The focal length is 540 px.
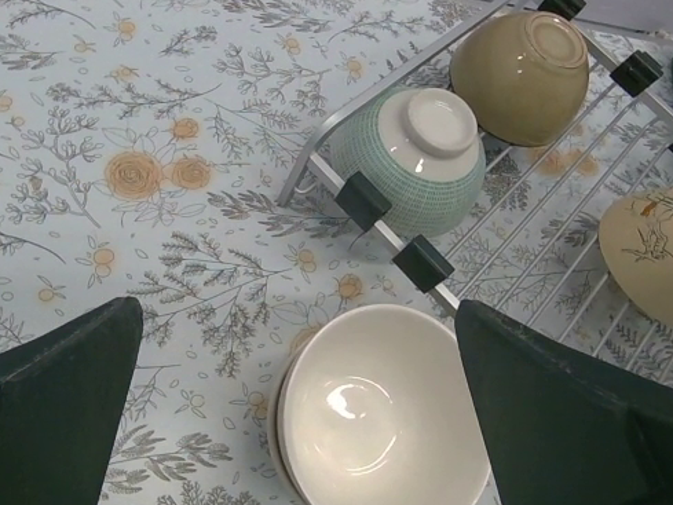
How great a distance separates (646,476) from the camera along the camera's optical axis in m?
0.071

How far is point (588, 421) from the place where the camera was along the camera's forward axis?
3.36 inches

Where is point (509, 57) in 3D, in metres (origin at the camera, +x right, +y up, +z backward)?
(0.127, 0.143, -0.401)

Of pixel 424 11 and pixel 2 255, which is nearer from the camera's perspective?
pixel 2 255

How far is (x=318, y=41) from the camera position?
0.479m

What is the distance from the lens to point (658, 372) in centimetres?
44.3

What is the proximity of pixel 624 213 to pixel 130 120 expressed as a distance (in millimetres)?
375

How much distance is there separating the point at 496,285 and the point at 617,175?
193 millimetres

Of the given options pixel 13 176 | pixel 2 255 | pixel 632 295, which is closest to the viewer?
pixel 2 255

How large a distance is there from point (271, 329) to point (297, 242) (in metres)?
0.068

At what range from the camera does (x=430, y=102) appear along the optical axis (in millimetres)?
344

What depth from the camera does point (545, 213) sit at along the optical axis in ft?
1.558

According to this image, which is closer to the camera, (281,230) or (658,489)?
(658,489)

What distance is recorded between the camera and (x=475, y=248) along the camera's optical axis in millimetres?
439

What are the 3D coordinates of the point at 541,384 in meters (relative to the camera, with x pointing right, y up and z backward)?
(0.037, -0.024, -0.101)

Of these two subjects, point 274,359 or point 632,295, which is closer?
point 274,359

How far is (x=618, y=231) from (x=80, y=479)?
40.1 cm

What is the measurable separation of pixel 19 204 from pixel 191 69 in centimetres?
17.1

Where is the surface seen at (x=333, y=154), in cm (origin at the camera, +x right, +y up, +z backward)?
(-0.2, 6.7, -36.8)

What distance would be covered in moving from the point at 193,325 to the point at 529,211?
0.298 m

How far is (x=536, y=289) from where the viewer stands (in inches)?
17.31

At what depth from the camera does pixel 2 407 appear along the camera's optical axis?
0.079 metres

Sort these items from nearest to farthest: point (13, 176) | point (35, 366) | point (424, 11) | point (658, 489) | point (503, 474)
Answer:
1. point (658, 489)
2. point (35, 366)
3. point (503, 474)
4. point (13, 176)
5. point (424, 11)
